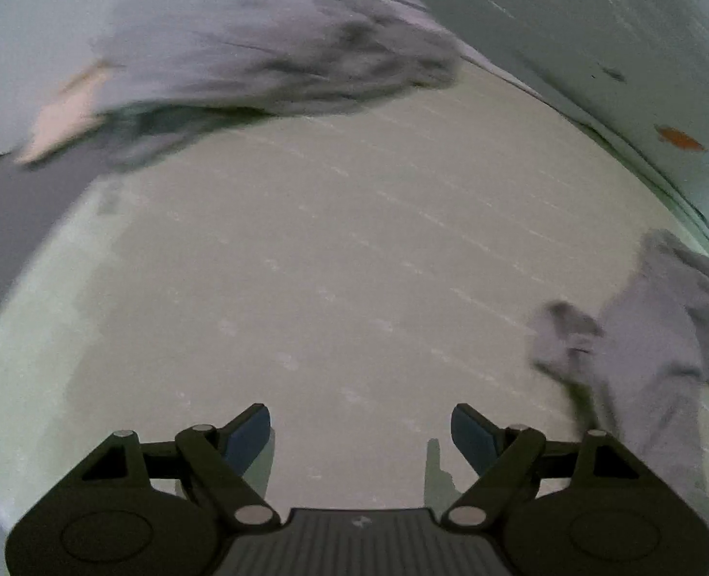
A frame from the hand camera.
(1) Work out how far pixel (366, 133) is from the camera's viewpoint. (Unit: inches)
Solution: 11.0 inches
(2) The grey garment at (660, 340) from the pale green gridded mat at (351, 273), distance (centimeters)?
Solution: 27.0 centimeters
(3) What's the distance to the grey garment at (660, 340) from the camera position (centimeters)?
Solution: 23.3 centimeters
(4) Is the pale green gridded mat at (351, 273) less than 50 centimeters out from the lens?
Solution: Yes
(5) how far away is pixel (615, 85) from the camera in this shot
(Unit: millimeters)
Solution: 328 millimeters
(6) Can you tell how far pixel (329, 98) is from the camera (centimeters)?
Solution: 28.6 centimeters
